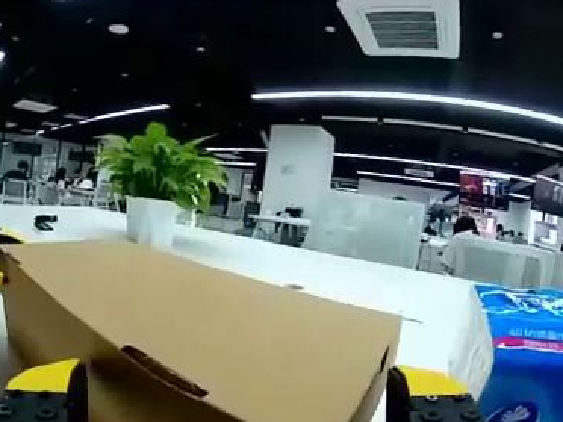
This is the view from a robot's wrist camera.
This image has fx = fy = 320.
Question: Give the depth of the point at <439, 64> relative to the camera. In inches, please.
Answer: 111.2 inches or so.

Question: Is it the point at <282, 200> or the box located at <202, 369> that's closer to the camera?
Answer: That would be the box located at <202, 369>.

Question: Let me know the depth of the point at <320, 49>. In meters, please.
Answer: Its depth is about 3.051 meters.

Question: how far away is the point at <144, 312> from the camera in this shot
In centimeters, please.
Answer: That's 13.1 centimeters.

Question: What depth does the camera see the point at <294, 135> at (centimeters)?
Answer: It's about 570.1 centimeters away.

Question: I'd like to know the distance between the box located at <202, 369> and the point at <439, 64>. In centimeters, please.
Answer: The distance is about 361.4 centimeters.

